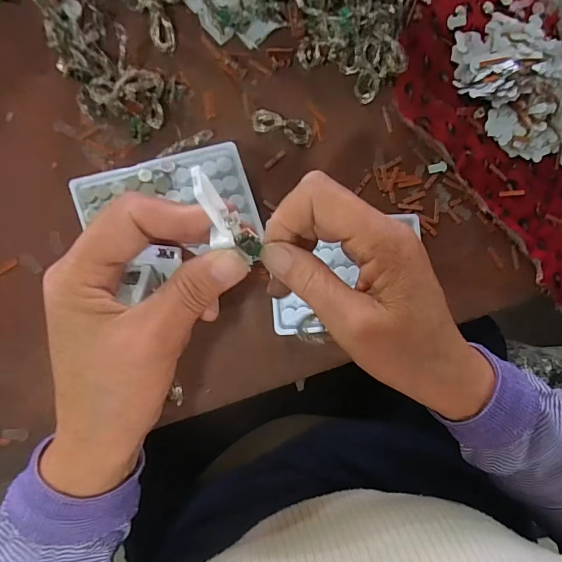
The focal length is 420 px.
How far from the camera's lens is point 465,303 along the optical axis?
350 mm

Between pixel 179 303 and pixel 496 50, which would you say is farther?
pixel 496 50

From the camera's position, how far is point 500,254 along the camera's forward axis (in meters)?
0.367

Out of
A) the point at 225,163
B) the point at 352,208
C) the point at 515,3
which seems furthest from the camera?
the point at 515,3

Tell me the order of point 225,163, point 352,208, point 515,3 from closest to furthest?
point 352,208
point 225,163
point 515,3

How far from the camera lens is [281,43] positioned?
399 mm

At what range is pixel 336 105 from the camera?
398 millimetres

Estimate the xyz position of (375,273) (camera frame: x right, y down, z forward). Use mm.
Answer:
(46, -2, 196)

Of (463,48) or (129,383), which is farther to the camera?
(463,48)

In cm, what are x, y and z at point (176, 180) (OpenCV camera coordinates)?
(-7.7, -7.3, 36.7)

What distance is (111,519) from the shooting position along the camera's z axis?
0.234 meters

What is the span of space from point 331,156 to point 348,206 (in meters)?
0.201

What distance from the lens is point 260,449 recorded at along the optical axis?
367 mm

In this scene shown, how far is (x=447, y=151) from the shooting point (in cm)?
37.8

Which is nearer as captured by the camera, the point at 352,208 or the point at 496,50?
the point at 352,208

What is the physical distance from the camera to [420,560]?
0.200 m

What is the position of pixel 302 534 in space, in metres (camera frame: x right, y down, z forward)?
(0.014, 0.162, 0.240)

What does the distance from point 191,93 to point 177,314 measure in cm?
24.8

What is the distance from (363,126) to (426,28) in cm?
9.7

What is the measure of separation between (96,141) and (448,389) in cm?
34.3

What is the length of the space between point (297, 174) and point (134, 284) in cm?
20.9

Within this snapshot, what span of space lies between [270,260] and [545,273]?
0.279m

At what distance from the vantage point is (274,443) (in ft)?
1.209
